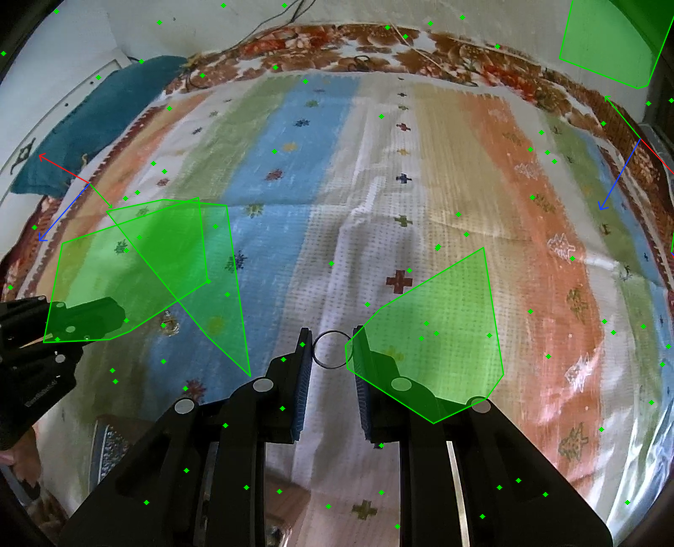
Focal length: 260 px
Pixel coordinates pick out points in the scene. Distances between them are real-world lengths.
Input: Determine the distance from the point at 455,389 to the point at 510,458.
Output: ~12.1 cm
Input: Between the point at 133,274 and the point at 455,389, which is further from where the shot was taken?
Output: the point at 133,274
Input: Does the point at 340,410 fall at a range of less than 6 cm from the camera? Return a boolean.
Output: false
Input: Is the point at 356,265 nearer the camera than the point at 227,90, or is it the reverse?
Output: the point at 356,265
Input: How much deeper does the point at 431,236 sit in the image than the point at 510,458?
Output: ~16.7 cm
